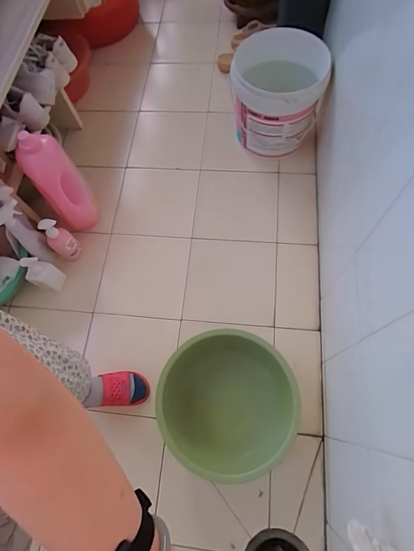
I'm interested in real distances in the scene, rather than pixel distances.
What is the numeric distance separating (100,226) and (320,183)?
79.8cm

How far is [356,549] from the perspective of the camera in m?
0.458

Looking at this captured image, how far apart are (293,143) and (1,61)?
3.074 feet

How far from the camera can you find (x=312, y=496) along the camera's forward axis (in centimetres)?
87.6

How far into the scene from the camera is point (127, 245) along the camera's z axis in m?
1.153

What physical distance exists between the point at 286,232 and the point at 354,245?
224 millimetres

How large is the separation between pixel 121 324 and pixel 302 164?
864mm

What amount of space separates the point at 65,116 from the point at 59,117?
23 mm

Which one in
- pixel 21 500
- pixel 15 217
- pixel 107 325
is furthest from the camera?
pixel 107 325

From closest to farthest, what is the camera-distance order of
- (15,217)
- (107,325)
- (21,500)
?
1. (21,500)
2. (15,217)
3. (107,325)

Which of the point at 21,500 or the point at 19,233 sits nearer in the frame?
the point at 21,500

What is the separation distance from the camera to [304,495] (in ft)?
2.883

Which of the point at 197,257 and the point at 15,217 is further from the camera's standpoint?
the point at 197,257

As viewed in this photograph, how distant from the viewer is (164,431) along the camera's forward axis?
0.841 m

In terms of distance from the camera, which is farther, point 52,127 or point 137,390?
point 52,127

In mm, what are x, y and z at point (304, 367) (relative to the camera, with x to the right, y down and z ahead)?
(290, 272, 996)

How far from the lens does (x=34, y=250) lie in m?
1.017

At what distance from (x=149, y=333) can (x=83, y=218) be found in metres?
0.425

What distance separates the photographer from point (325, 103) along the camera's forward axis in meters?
1.271

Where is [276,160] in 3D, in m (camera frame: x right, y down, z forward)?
(0.256, -0.427, 1.240)

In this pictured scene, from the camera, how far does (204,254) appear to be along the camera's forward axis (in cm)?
113.8

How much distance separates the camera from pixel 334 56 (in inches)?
46.72

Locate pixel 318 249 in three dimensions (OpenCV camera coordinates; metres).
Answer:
(0.374, -0.088, 1.129)
